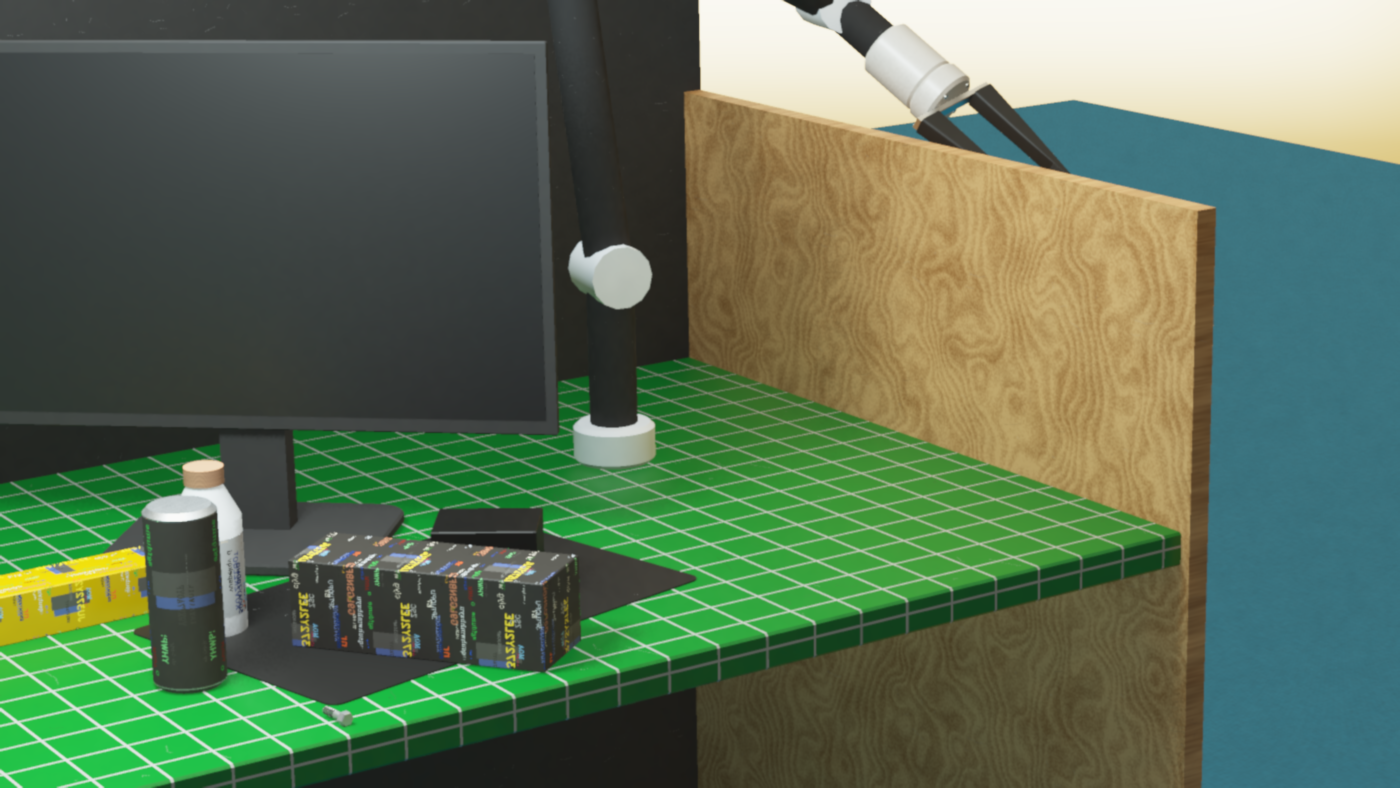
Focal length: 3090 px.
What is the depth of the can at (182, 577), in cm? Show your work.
Physical span ≈ 14.1 cm
Endpoints: (178, 496), (190, 693)
Span in the image = √((190 − 178)² + (693 − 496)²) = 197 px
Distance from the camera = focal length × physical span ÷ span in the image = 3090 × 14.1 ÷ 197 = 221.2 cm
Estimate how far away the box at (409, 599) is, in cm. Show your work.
Physical span ≈ 21.4 cm
Endpoints: (290, 588), (579, 615)
Span in the image = √((579 − 290)² + (615 − 588)²) = 290 px
Distance from the camera = focal length × physical span ÷ span in the image = 3090 × 21.4 ÷ 290 = 228.0 cm
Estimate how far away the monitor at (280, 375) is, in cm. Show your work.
Physical span ≈ 42.1 cm
Endpoints: (280, 40), (280, 575)
Span in the image = 575 − 40 = 535 px
Distance from the camera = focal length × physical span ÷ span in the image = 3090 × 42.1 ÷ 535 = 243.2 cm
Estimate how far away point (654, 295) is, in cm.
306.8
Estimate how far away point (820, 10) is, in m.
2.921
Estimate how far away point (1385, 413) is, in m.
5.398
